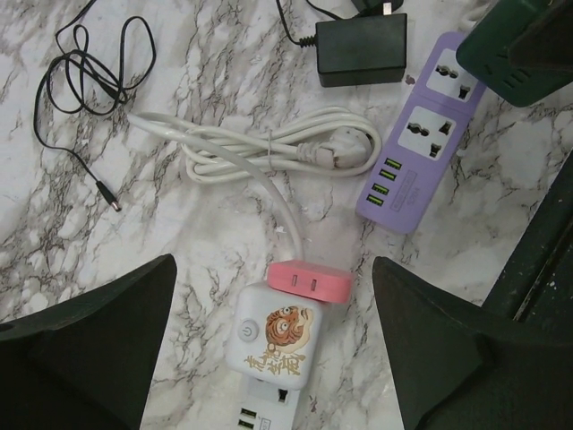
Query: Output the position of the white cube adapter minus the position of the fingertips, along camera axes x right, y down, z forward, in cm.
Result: [0.0, 5.7, 6.9]
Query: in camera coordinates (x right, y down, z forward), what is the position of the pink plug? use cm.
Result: [1.4, 4.0, 22.1]
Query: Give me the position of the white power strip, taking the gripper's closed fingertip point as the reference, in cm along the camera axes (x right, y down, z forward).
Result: [-1.0, 13.5, 12.8]
